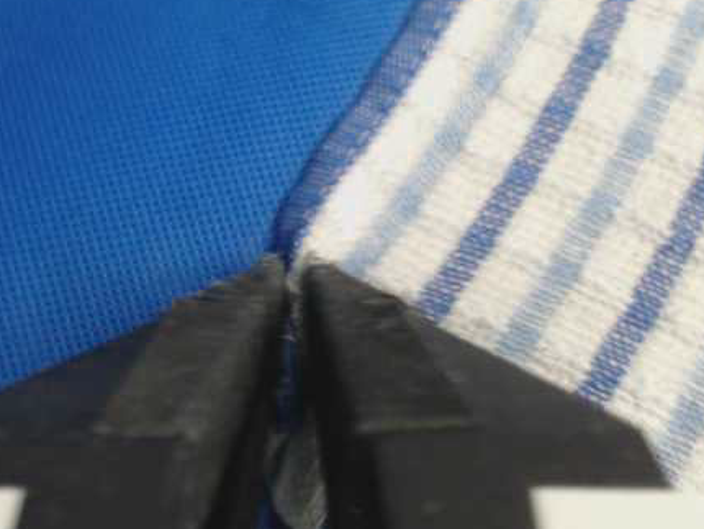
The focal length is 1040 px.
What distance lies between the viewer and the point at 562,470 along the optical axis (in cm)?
7.9

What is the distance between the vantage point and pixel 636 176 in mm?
159

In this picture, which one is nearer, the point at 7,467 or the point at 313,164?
the point at 7,467

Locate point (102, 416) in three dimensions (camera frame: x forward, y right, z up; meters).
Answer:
(0.086, -0.021, -0.013)

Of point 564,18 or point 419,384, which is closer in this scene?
point 419,384

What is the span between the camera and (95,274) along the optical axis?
0.151 metres

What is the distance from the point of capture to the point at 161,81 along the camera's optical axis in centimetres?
16.0

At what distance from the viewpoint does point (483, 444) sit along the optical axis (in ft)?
0.269

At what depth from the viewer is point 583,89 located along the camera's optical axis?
16.4 centimetres

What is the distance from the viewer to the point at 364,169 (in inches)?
6.07

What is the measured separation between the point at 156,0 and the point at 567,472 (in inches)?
4.45

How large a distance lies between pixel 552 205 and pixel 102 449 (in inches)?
3.67

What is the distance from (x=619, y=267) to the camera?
153 mm

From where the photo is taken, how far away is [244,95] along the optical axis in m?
0.160

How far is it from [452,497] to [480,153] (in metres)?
0.090

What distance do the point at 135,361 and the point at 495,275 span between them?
66 millimetres

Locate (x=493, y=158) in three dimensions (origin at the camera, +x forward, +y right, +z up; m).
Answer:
(0.159, 0.021, 0.016)

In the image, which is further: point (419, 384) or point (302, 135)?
point (302, 135)

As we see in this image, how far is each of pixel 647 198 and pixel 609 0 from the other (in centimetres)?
3.5

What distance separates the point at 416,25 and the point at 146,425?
9.8cm

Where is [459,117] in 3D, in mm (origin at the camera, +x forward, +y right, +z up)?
(160, 16, 22)
